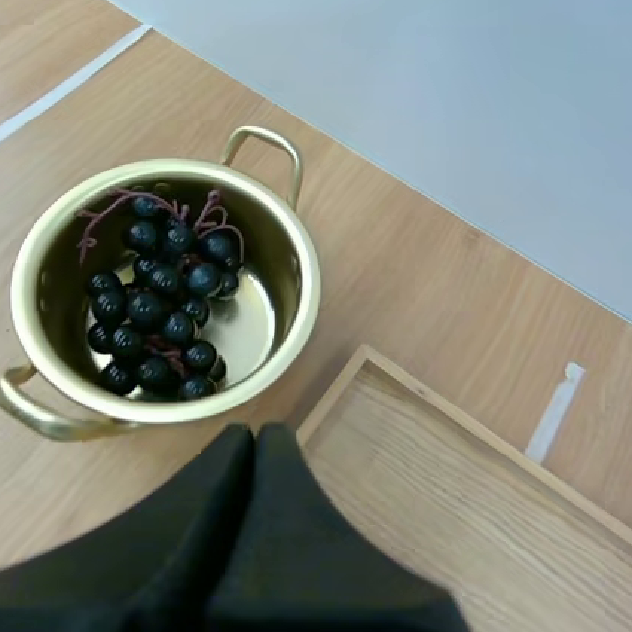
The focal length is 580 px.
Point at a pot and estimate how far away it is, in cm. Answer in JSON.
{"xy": [258, 330], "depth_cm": 35.7}
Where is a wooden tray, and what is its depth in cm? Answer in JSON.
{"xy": [536, 562], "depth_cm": 33.2}
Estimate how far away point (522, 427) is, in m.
0.38
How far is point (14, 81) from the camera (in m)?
0.46
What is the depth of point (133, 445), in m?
0.34
